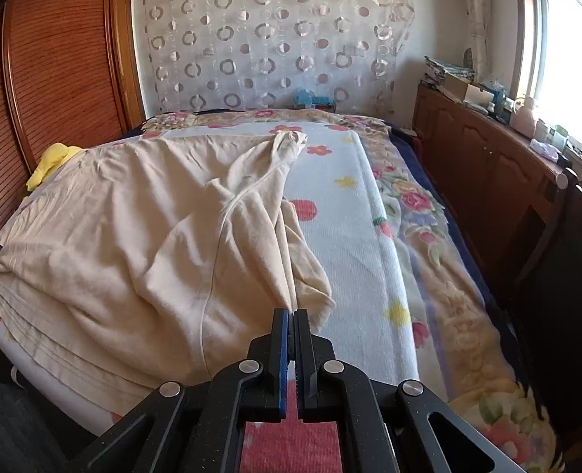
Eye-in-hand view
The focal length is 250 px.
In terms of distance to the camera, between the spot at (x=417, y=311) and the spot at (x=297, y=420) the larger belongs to the spot at (x=417, y=311).
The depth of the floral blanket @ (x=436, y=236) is 610mm.
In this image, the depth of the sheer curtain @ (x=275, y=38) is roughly 1538mm.
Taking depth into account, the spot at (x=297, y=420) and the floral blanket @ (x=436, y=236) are 643mm apart.
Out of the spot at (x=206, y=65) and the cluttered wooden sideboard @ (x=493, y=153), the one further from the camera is the spot at (x=206, y=65).
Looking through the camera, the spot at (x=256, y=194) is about 204mm away.
